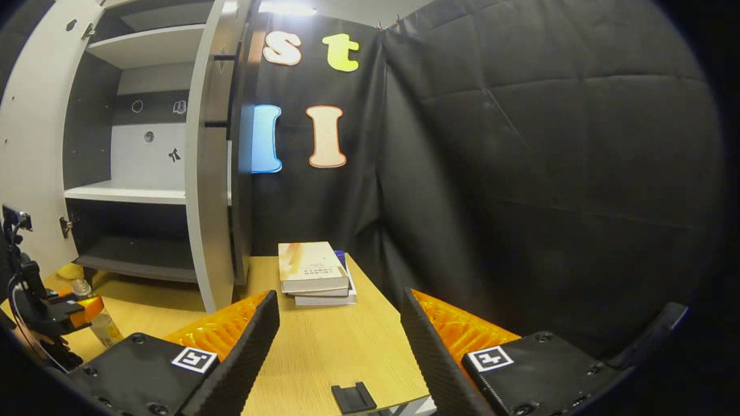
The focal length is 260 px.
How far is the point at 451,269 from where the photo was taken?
897mm

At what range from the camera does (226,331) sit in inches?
3.71

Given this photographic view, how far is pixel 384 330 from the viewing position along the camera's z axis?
608 mm

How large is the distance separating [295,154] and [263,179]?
0.610 ft

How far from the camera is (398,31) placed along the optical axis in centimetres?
103.3

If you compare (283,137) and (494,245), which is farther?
(283,137)

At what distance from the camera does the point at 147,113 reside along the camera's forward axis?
0.558 meters

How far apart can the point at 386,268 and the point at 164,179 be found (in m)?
1.037

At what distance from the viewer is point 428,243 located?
99.0cm

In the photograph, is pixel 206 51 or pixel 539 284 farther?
pixel 539 284

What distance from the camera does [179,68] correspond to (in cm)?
55.8

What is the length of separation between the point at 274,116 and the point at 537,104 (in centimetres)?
93.1

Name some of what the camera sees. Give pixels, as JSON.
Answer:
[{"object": "small black clip", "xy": [353, 397]}]

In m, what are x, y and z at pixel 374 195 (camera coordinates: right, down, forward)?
(0.024, -0.065, 1.246)

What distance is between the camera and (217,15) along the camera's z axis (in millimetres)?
181

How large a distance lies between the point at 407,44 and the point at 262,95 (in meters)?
0.744

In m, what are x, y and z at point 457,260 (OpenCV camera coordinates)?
(0.317, 0.215, 0.872)

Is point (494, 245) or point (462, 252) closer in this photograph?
point (494, 245)
